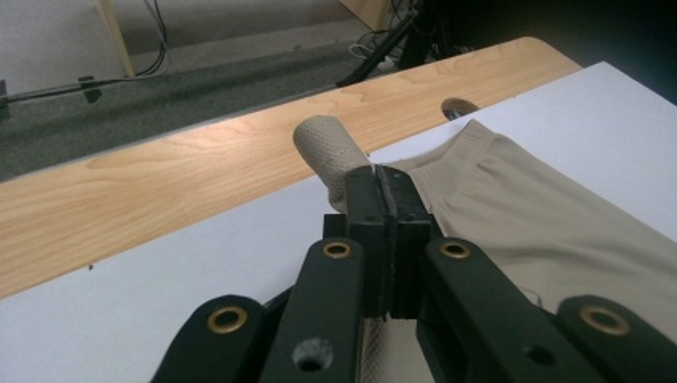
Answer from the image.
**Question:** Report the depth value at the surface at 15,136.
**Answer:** 42.7 inches.

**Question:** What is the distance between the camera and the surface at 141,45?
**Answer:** 55.8 inches.

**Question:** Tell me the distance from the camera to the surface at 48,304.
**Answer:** 7.2 inches.

